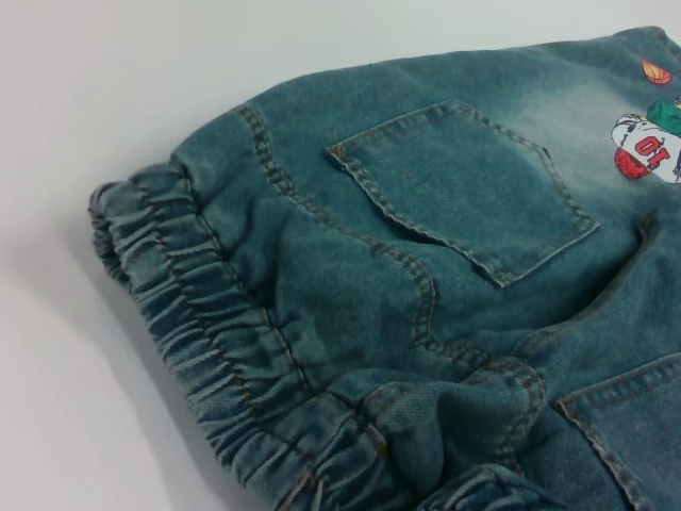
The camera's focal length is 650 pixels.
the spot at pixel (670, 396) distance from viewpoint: 12.1 inches
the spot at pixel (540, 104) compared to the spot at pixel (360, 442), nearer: the spot at pixel (360, 442)
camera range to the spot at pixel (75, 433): 8.6 inches
